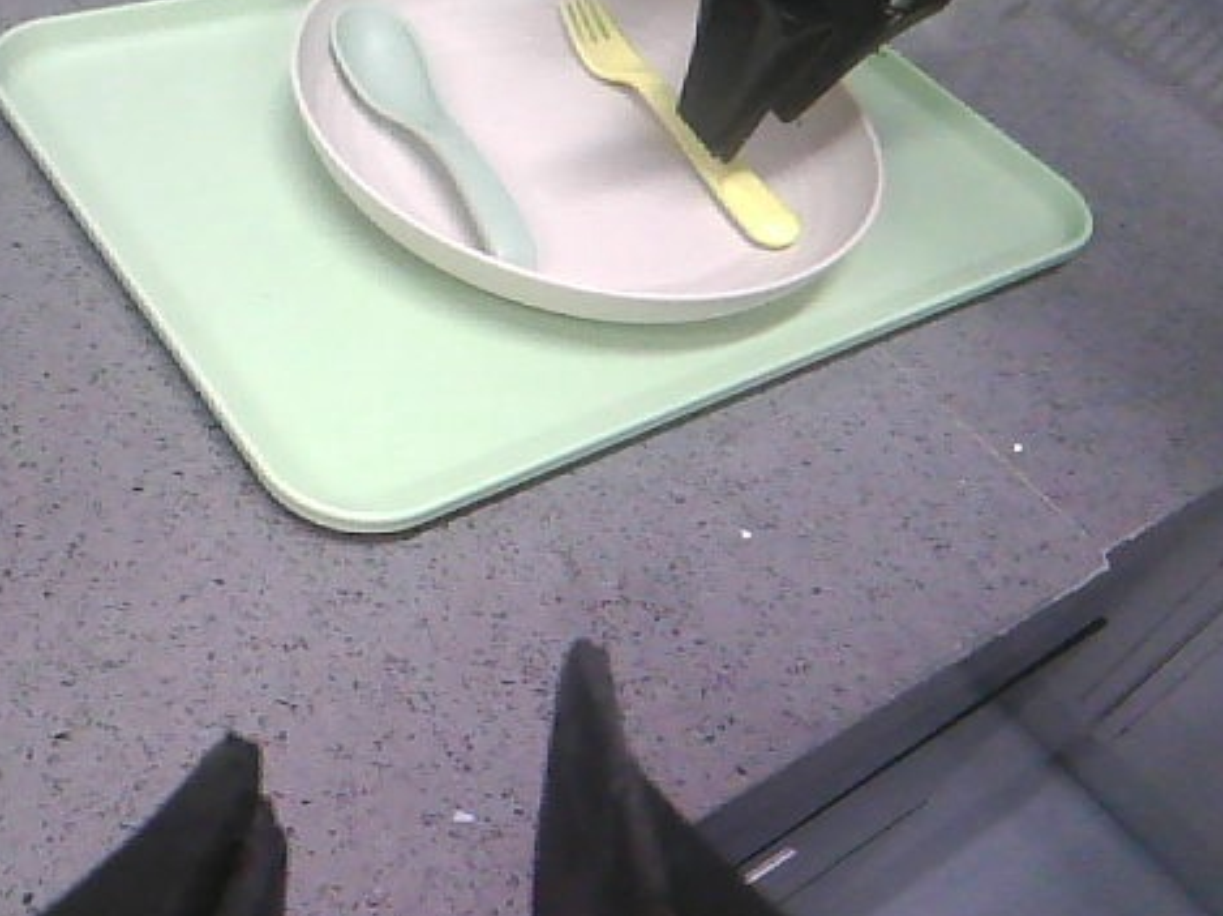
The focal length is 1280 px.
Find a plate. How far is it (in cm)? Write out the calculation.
Position in the image: (634, 241)
Opposite edges: (314, 148), (877, 148)
Apparent size = 877 − 314 = 563 px
Physical size ≈ 21.7 cm
Distance from the camera = focal length × physical size ÷ apparent size = 1280 × 21.7 ÷ 563 = 49.3 cm
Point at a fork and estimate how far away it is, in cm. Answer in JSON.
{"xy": [606, 50], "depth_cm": 54.3}
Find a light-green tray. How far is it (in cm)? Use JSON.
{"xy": [387, 392], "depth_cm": 40.5}
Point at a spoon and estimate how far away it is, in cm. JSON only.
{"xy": [374, 45], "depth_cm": 49.2}
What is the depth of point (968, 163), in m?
0.545
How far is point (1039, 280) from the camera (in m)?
0.503
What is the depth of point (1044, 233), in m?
0.520
